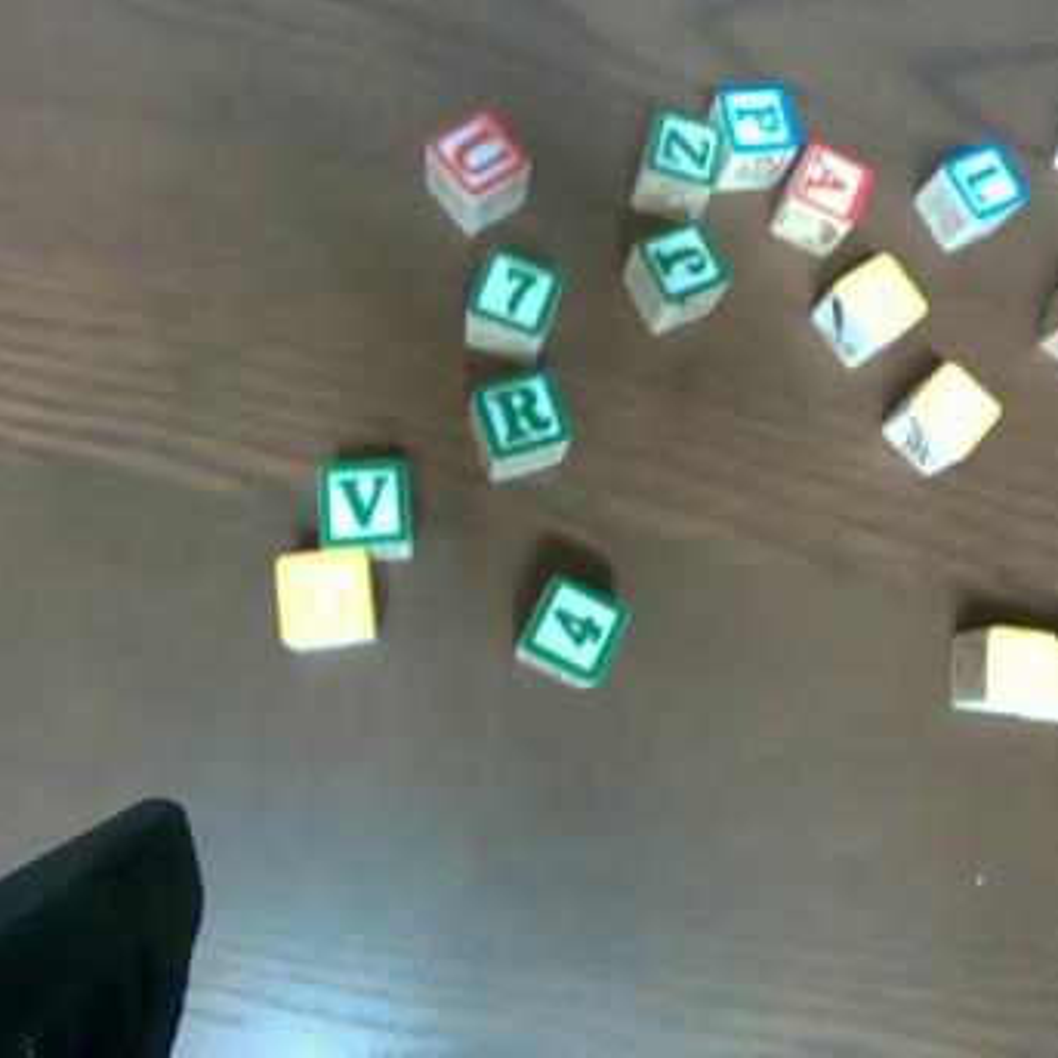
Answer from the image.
Give me the width of the plain yellow block at <322, 578>, please. Use centimeters. Answer in a sentence.
=> I'd say 3.1 cm.
Quick one: depth of the plain yellow block at <322, 578>? Use centimeters. Tell me briefly.
=> Estimated at 34.2 cm.
